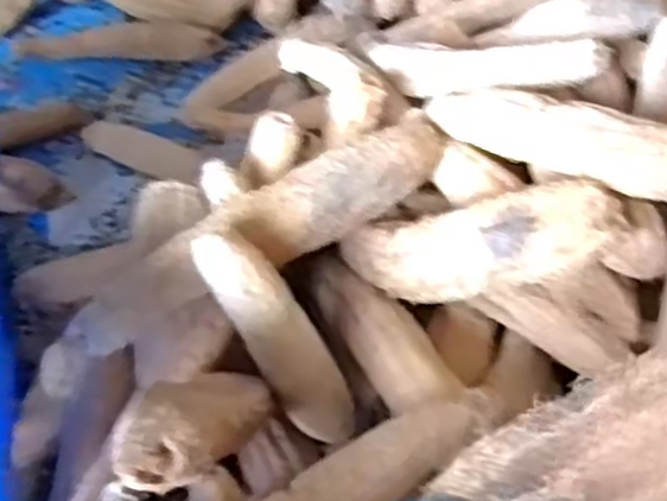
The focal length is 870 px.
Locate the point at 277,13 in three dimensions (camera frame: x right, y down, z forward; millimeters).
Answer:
(-108, -486, 1793)

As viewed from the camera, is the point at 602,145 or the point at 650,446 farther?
the point at 602,145

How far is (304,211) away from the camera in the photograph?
3.098ft

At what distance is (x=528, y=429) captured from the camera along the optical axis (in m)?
0.402

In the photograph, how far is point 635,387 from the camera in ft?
1.266

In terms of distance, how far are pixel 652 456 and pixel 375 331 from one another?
0.599 metres

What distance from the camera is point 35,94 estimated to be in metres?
1.800

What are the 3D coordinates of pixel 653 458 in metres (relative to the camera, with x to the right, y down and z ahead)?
(0.141, 0.092, 0.372)

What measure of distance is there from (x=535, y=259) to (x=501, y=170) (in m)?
0.199

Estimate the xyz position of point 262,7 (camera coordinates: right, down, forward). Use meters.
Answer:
(-0.137, -0.499, 1.800)

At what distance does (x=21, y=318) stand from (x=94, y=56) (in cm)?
73.5

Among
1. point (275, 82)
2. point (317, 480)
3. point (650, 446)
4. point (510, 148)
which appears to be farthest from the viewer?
point (275, 82)

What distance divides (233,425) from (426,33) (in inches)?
29.52

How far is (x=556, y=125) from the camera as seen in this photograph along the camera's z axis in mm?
910

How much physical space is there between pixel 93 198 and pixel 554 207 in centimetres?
91.7

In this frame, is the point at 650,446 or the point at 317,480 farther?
the point at 317,480

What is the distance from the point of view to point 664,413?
1.227ft

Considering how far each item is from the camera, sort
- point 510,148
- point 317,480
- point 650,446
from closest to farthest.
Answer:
point 650,446
point 317,480
point 510,148

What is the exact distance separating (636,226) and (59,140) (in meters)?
1.081

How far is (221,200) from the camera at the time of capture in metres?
0.991

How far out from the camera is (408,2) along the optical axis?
5.251 ft

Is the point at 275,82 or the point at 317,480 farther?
the point at 275,82

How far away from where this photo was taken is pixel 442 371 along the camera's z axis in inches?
35.65
